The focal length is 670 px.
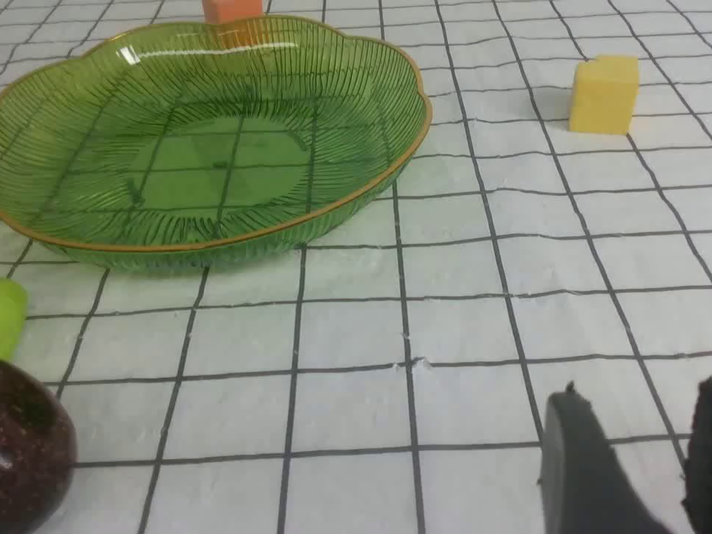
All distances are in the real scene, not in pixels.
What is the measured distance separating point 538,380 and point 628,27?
362mm

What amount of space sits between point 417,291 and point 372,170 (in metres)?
0.10

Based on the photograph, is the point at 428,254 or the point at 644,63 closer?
the point at 428,254

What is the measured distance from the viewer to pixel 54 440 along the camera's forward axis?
0.22m

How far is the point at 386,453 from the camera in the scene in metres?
0.25

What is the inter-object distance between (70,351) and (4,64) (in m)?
0.33

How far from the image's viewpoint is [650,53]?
1.578 ft

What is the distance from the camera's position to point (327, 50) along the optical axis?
44.4cm

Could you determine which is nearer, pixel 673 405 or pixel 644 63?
pixel 673 405

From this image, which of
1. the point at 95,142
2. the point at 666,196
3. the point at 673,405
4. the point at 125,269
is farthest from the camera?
the point at 95,142

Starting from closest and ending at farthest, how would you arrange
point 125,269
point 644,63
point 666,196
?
point 125,269
point 666,196
point 644,63

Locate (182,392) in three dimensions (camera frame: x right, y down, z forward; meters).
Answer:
(-0.071, 0.051, 0.276)

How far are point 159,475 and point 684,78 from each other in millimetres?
408

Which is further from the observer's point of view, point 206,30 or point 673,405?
point 206,30

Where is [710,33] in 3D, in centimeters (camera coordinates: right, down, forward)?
(26.4, -17.5, 49.9)

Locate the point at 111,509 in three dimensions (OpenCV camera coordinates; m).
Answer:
(-0.086, 0.085, 0.239)

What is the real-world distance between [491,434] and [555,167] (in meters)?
0.19

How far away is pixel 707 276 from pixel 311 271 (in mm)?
185

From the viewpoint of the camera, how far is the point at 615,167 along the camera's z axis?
14.80 inches

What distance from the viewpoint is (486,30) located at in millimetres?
525

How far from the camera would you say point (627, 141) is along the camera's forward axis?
0.40 metres

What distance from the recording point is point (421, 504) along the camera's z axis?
0.23 meters

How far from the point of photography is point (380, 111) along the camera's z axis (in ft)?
1.38
